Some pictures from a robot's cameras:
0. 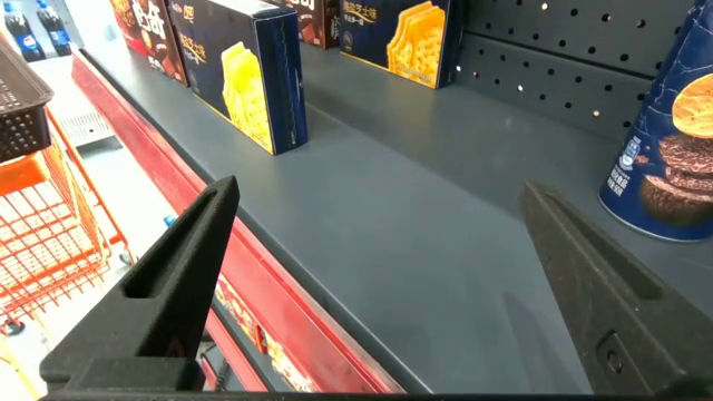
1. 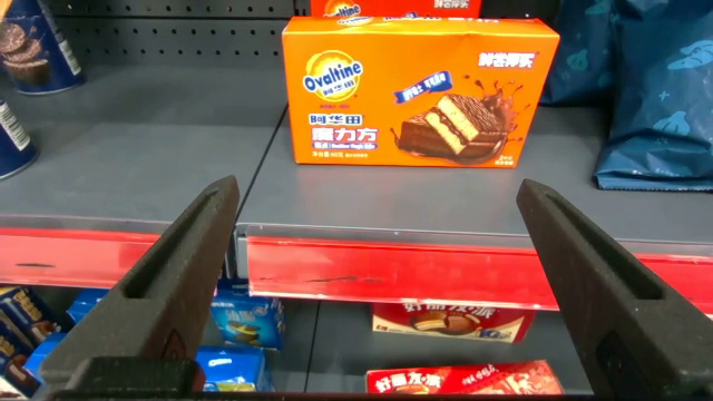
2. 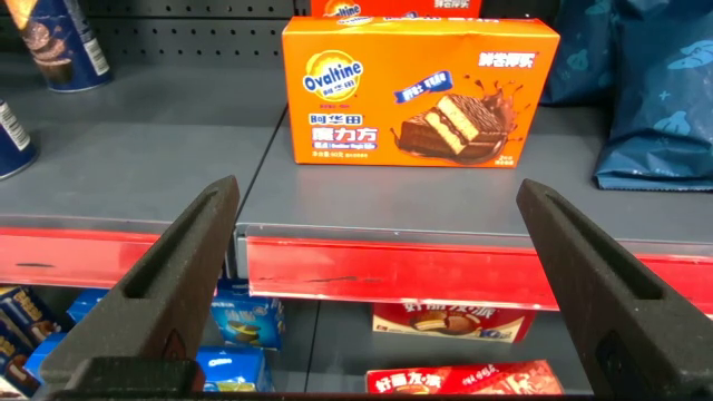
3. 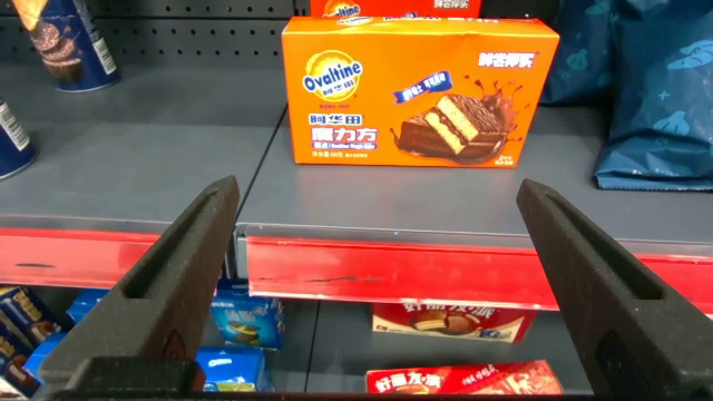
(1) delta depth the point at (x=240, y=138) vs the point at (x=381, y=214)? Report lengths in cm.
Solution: 7.7
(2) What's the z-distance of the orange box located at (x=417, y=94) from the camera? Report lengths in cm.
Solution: 26.3
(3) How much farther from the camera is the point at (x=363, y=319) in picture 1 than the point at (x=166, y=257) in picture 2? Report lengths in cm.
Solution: 58.0
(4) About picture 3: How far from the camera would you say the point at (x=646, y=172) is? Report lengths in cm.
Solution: 26.9
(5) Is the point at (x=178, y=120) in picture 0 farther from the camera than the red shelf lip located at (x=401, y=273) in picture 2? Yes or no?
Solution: Yes.
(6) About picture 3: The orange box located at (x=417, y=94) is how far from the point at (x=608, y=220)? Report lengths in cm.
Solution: 15.9
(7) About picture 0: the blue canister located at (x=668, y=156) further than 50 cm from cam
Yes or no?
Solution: No.
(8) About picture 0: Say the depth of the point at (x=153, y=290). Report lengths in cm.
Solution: 8.0
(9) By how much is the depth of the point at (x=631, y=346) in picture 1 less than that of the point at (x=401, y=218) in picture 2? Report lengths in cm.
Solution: 17.8
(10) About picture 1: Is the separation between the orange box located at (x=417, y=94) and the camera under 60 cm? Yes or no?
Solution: Yes.
